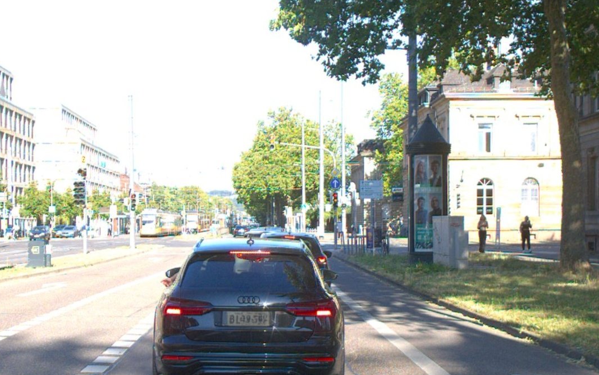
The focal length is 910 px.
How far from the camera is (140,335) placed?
13152 millimetres

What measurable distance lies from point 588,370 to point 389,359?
2294 millimetres

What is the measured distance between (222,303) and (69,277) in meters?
19.4

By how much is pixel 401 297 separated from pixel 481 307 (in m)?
4.83

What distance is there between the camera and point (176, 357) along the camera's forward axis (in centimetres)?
806

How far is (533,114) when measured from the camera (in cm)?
6793

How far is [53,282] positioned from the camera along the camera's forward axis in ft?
79.5

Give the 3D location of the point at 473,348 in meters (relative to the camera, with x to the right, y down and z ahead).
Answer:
(2.32, 2.04, 12.07)

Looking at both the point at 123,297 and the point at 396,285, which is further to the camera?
the point at 396,285

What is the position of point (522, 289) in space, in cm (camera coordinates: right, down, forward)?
(488, 213, 1991)

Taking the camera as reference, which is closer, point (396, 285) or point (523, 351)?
point (523, 351)

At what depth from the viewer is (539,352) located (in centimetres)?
1170

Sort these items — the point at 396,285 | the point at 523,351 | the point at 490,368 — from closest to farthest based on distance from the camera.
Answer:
the point at 490,368 < the point at 523,351 < the point at 396,285

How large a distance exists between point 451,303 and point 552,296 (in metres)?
1.99

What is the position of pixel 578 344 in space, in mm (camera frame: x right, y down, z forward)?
(3570, 1915, 11647)

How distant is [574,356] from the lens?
11339 millimetres

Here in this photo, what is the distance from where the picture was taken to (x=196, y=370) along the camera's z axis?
8.00m

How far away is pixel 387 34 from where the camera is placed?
90.6 feet

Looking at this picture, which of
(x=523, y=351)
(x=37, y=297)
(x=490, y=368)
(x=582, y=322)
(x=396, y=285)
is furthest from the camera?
(x=396, y=285)

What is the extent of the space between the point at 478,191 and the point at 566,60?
44097 mm

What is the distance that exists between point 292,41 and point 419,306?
25.1ft

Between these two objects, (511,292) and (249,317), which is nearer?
(249,317)

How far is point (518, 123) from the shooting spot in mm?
68110
